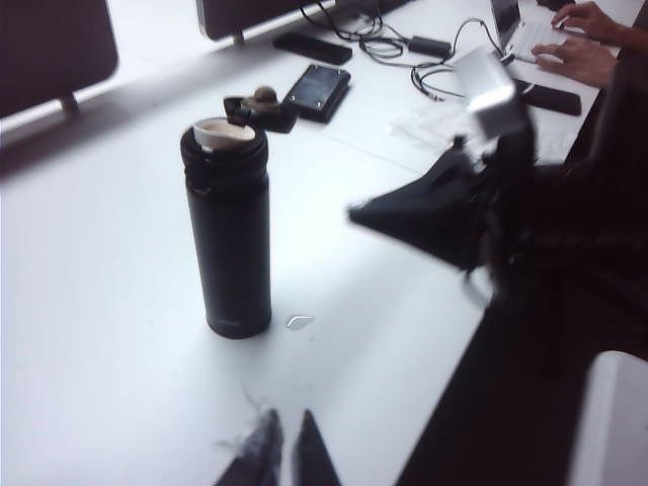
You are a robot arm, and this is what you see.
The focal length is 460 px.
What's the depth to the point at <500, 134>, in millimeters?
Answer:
Depth: 238 mm.
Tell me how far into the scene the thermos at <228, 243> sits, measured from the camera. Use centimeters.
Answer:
The camera is 37.2 cm from the thermos at <228, 243>.
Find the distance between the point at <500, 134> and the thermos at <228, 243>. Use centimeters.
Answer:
Straight line: 22.5 cm.
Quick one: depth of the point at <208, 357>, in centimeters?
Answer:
That's 43.2 cm.
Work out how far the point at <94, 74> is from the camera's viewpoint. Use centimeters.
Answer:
Roughly 73.0 cm.
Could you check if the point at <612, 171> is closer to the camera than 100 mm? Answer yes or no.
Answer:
no
